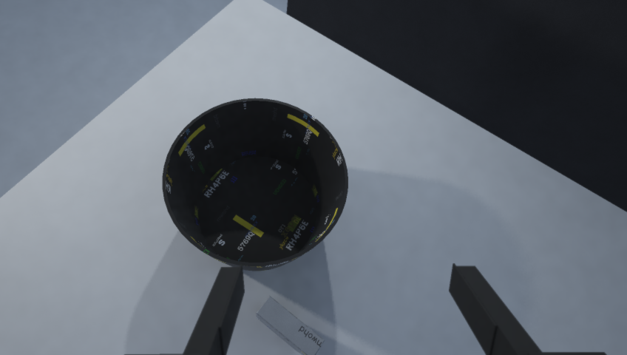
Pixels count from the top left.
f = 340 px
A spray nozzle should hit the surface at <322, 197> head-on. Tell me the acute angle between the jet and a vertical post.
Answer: 83°
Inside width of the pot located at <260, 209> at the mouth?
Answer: 7.3 inches
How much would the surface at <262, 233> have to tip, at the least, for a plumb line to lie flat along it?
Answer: 90°
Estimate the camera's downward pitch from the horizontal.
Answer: 65°
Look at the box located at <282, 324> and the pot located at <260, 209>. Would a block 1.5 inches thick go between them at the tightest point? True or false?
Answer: False
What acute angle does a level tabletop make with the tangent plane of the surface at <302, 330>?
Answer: 0°
